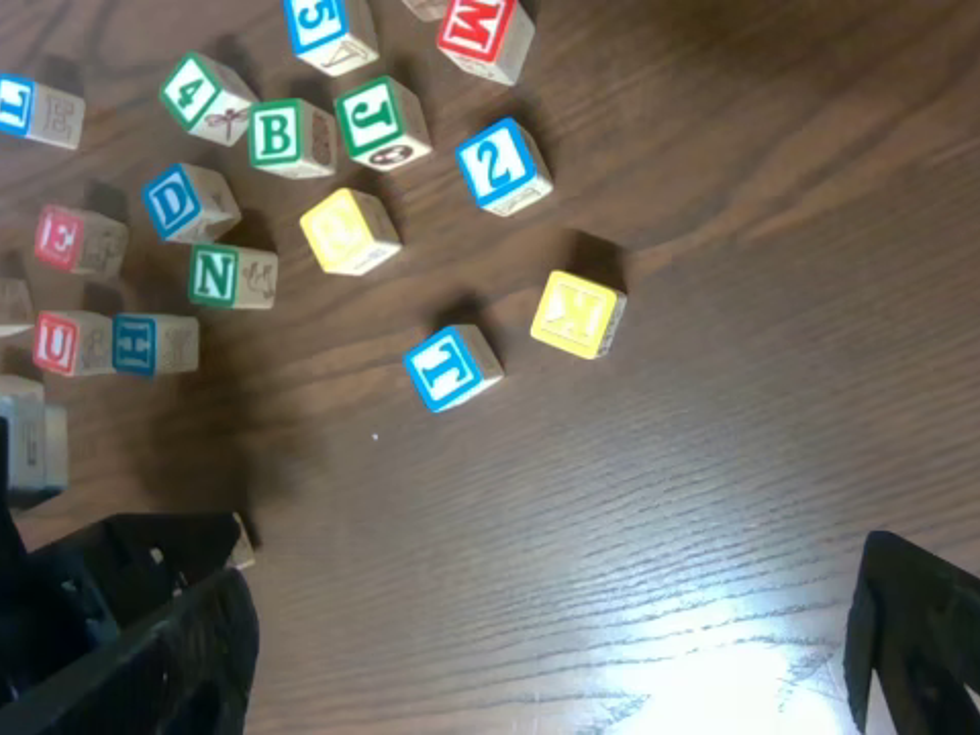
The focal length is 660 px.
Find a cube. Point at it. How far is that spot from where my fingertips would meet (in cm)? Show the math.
Where the fingertips would meet: at (533, 607), depth ~ 9.5 cm
Cube: at (380, 111), depth ~ 30.0 cm
Forward = object depth - fingertip depth = 30.0 - 9.5 = 20.5 cm
Right of the fingertips ~ -7.0 cm
Down from the fingertips ~ -15.0 cm
Total distance = sqrt(forward**2 + right**2 + down**2) = sqrt(20.5**2 + (-7.0)**2 + (-15.0)**2) = 26.3 cm
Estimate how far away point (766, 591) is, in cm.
29.4
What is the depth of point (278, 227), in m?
0.353
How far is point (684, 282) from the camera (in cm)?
29.6
